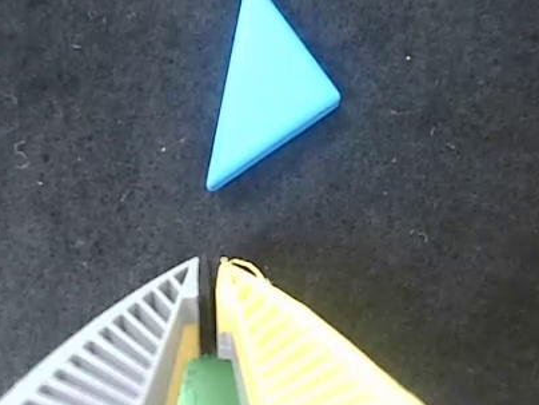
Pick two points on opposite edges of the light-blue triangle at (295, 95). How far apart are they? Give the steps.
Real size ≈ 2.4 cm
Edges: (224, 82), (338, 104)
Size in the image = √((338 - 224)² + (104 - 82)²) = 116 px
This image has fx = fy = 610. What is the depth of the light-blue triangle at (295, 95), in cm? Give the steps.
Distance = focal length × real size / size in the image = 610 × 2.4 / 116 = 12.6 cm
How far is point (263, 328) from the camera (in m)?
0.11
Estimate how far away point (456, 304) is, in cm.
12.8
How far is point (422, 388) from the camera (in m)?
0.13
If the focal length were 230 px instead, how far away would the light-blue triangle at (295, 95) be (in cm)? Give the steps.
Distance = focal length × real size / size in the image = 230 × 2.4 / 116 = 4.8 cm
